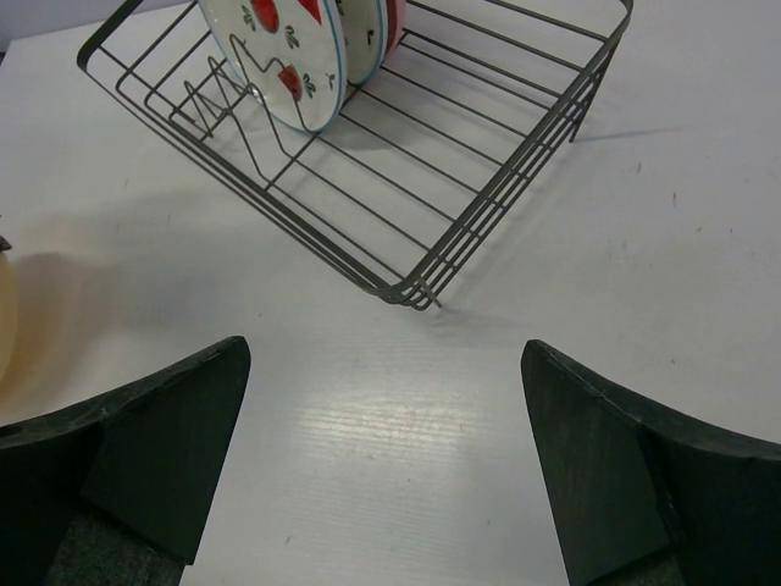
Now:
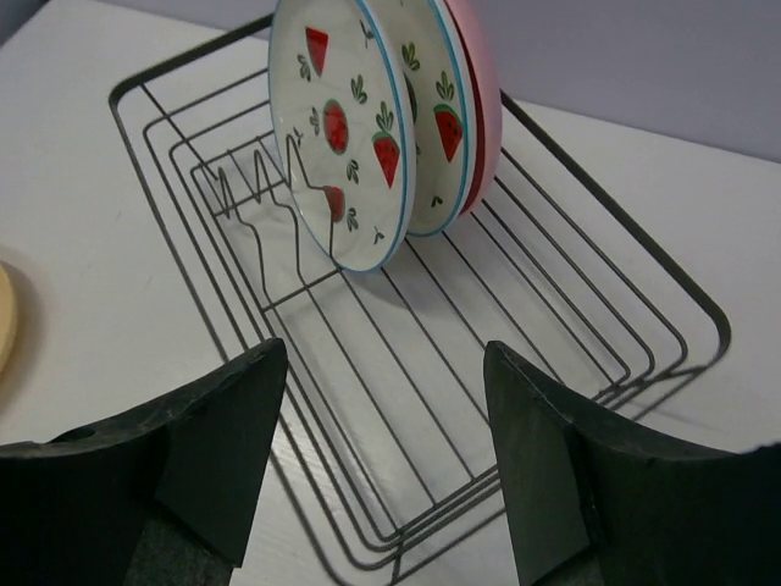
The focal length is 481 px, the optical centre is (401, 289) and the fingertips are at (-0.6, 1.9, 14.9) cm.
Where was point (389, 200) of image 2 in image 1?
[325, 36]
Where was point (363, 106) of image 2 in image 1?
out of view
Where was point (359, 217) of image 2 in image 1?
[312, 78]
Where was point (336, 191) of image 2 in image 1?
[288, 71]
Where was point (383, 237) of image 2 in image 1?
[334, 76]
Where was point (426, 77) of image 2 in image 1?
out of view
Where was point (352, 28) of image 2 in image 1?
out of view
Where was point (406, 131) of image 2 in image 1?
out of view
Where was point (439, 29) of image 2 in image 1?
out of view
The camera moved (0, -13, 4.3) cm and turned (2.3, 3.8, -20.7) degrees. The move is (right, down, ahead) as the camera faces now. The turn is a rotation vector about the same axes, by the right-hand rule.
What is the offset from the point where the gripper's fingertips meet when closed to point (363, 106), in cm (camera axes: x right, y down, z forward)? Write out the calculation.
Same point in image 1: out of view, so can't triangulate
Estimated depth ≈ 30.9 cm
Right of the camera = (x - centre x) × depth / focal length = (363 - 401) × 30.9 / 481 = -2.4 cm
Down from the camera = (y - centre y) × depth / focal length = (106 - 289) × 30.9 / 481 = -11.8 cm
From the fingertips = (right, down, depth) - fingertips = (-2.4, -11.8, 30.9) - (-0.6, 1.9, 14.9) = (-1.8, -13.7, 16.0) cm
Between the fingers? no
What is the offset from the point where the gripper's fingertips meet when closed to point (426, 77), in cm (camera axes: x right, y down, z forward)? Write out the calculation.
Same point in image 1: out of view, so can't triangulate
Estimated depth ≈ 31.0 cm
Right of the camera = (x - centre x) × depth / focal length = (426 - 401) × 31.0 / 481 = 1.6 cm
Down from the camera = (y - centre y) × depth / focal length = (77 - 289) × 31.0 / 481 = -13.7 cm
From the fingertips = (right, down, depth) - fingertips = (1.6, -13.7, 31.0) - (-0.6, 1.9, 14.9) = (2.2, -15.6, 16.1) cm
Between the fingers? no
